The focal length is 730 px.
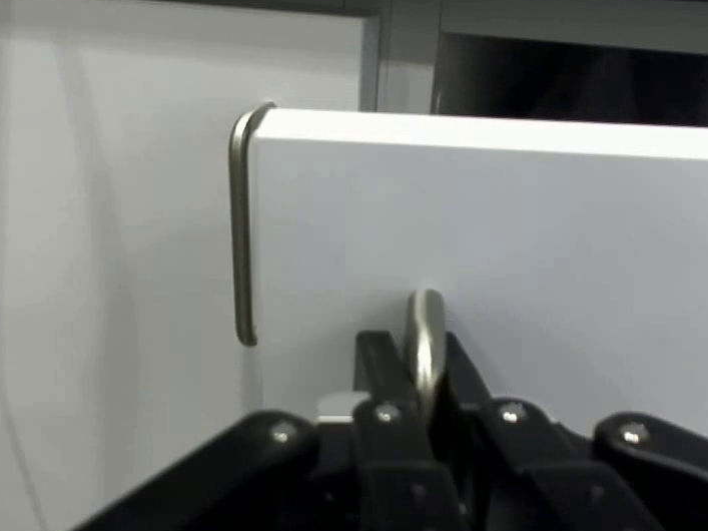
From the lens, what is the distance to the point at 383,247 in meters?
0.169

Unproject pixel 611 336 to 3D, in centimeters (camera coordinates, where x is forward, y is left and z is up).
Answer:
(17.6, -5.8, -1.6)

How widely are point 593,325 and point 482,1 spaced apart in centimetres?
13.5

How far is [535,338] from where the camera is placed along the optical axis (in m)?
0.176

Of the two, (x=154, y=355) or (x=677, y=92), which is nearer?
(x=677, y=92)

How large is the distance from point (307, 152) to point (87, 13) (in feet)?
0.682

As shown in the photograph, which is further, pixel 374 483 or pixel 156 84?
pixel 156 84

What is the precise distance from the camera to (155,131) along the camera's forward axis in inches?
12.86

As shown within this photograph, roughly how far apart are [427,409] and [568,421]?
0.053 meters

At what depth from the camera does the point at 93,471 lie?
0.452 meters

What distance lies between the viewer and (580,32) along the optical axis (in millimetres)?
252

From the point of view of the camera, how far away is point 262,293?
17.3cm

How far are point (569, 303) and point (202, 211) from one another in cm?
20.3

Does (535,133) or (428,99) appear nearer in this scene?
(535,133)

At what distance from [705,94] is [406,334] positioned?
15.7cm

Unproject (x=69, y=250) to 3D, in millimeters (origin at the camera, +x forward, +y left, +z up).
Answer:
(375, 150, 8)

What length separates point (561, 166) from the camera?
0.528 ft

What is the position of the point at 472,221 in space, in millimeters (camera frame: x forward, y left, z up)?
(166, -25, 9)

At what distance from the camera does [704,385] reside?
180mm

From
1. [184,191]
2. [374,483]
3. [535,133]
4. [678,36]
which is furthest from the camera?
[184,191]

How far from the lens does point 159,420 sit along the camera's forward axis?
0.406 m

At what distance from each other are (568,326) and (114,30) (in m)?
0.238

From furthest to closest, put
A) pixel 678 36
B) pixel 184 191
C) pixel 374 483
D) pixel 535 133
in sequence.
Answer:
1. pixel 184 191
2. pixel 678 36
3. pixel 535 133
4. pixel 374 483
